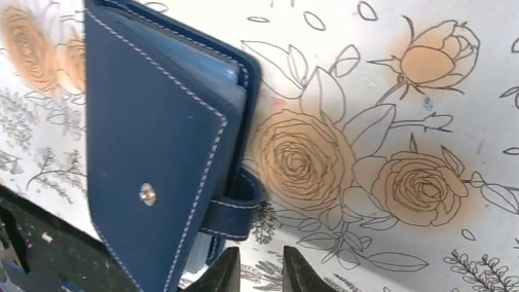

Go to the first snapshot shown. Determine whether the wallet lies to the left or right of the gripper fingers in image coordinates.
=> Left
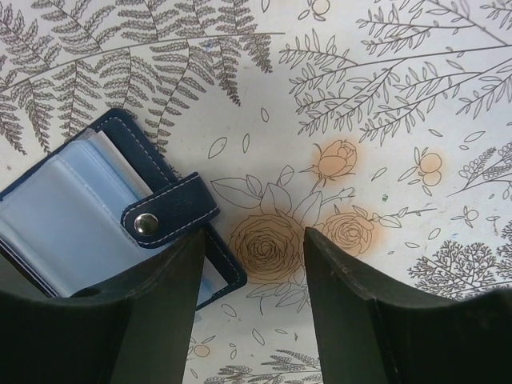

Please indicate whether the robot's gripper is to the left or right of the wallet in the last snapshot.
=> Right
